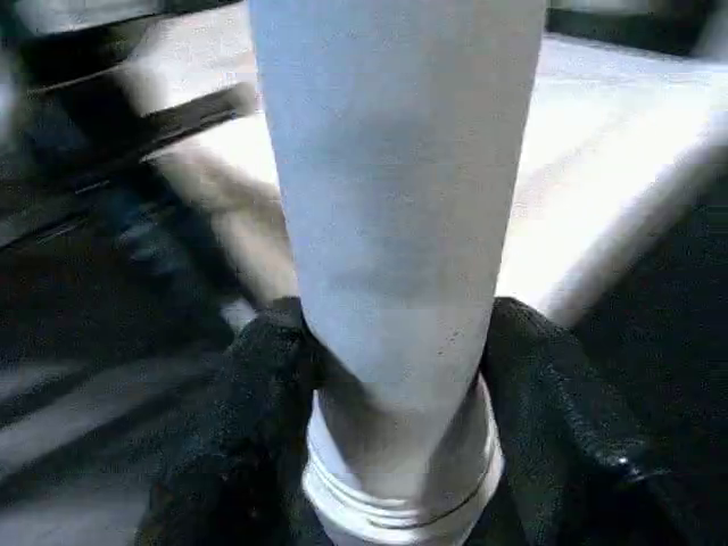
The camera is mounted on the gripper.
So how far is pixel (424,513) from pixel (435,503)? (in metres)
Roughly 0.003 m in a straight line.
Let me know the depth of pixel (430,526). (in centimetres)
9.2 cm.
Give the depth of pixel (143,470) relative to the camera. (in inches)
6.2 in.
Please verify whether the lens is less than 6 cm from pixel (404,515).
No
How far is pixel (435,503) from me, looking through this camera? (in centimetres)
Maybe 9.2 cm.
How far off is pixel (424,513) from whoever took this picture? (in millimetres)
92 mm, roughly.
